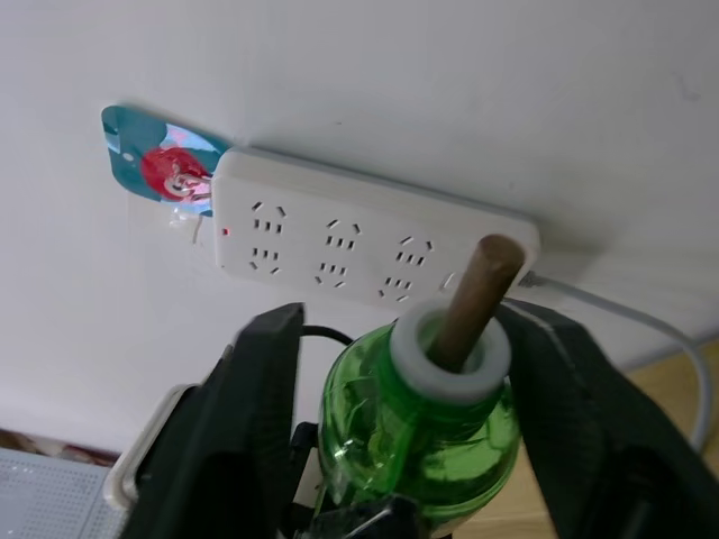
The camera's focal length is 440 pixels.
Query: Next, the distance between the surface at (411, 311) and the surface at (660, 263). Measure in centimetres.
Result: ~27 centimetres
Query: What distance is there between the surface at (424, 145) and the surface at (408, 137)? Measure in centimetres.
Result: ~1 centimetre
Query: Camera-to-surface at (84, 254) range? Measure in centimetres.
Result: ~37 centimetres
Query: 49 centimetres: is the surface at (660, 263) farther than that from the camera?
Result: no
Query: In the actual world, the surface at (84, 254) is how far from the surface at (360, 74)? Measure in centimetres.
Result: ~29 centimetres
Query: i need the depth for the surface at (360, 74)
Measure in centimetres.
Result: ~21 centimetres
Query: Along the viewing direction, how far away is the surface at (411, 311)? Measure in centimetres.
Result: ~9 centimetres
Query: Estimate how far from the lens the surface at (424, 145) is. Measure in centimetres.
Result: ~24 centimetres
